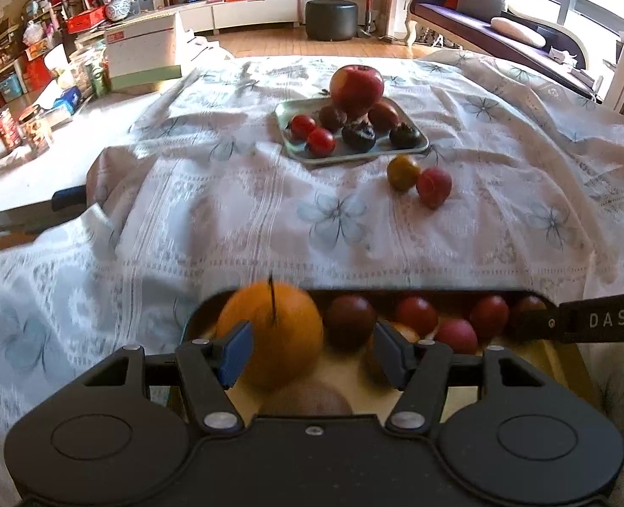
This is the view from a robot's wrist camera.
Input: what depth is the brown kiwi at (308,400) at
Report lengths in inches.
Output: Roughly 6.1 in.
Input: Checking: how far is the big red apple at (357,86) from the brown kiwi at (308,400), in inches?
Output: They're about 14.6 in apart.
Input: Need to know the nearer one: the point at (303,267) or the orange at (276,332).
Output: the orange at (276,332)
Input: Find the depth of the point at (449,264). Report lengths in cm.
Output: I'd estimate 26.4 cm.
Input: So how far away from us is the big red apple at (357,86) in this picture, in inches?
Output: Looks like 14.6 in.
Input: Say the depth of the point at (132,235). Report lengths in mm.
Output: 284 mm from the camera.
